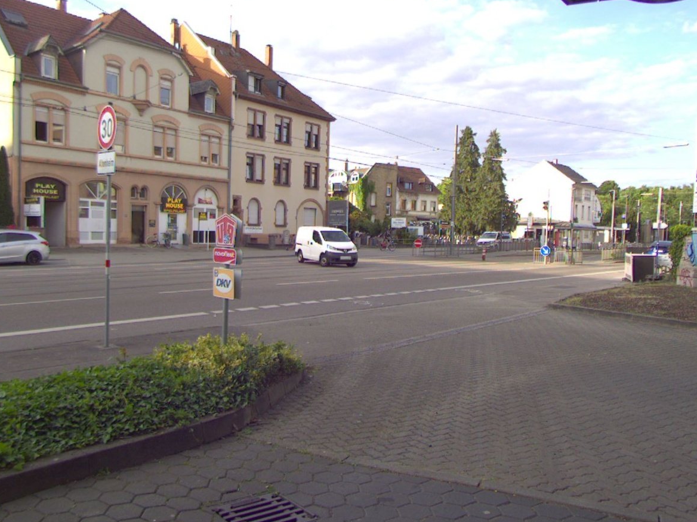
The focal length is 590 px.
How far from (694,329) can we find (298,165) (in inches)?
1680

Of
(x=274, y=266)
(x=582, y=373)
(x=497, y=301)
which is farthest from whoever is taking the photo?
(x=274, y=266)

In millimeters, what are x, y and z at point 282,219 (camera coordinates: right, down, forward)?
(-5673, -3391, 49494)

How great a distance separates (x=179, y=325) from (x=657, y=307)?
923 centimetres

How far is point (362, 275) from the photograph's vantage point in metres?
21.3

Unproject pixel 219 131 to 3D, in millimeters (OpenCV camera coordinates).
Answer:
(-9661, -9274, 43168)

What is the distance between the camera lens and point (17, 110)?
3114cm

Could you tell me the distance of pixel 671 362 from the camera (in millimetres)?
7723

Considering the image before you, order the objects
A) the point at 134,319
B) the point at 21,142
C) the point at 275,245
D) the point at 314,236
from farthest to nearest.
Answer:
the point at 275,245, the point at 21,142, the point at 314,236, the point at 134,319

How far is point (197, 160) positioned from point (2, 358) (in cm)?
3609

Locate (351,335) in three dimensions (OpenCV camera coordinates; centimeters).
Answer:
(3, 121, 992)

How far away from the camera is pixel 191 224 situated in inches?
1643

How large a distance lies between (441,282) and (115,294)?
10.8 m

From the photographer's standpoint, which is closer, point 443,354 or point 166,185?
point 443,354

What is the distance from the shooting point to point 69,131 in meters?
33.7

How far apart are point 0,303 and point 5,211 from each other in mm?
22260

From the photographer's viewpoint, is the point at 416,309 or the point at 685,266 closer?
the point at 416,309

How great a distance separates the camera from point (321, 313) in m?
12.4

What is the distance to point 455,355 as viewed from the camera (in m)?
8.34

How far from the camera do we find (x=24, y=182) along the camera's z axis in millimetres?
32040

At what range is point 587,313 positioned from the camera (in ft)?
41.3

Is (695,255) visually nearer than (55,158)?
Yes

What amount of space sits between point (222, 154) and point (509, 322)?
35569mm
